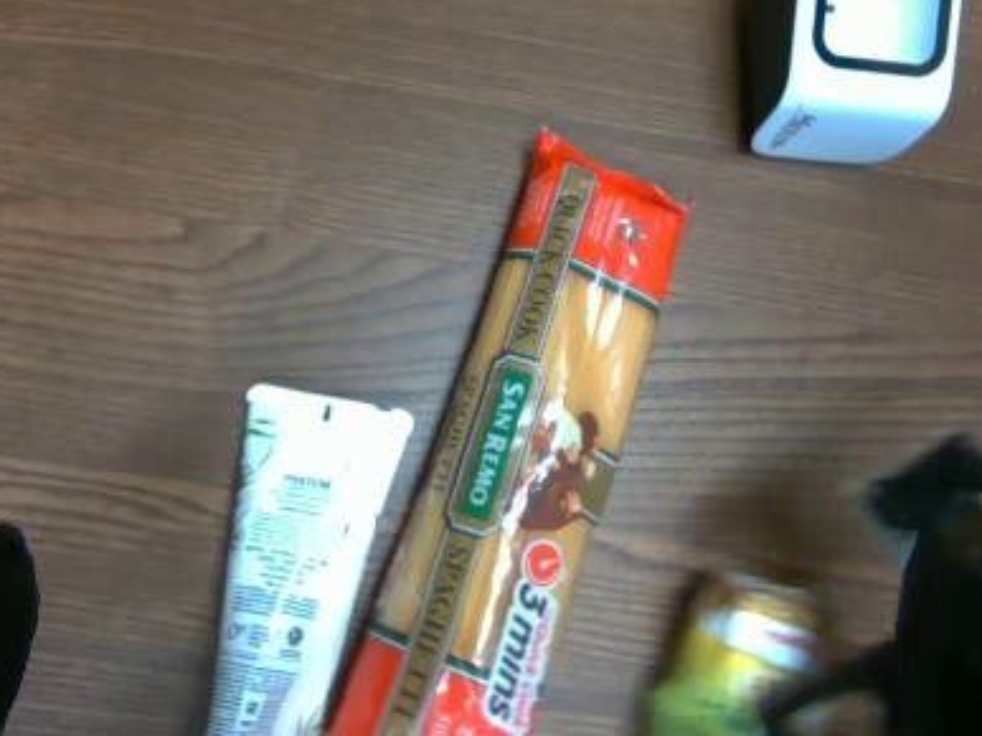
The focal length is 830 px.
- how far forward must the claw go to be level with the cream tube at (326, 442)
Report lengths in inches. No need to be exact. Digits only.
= 9
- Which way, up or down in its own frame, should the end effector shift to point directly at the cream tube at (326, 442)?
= down
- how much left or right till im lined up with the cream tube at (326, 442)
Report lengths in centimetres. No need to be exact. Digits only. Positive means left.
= +6
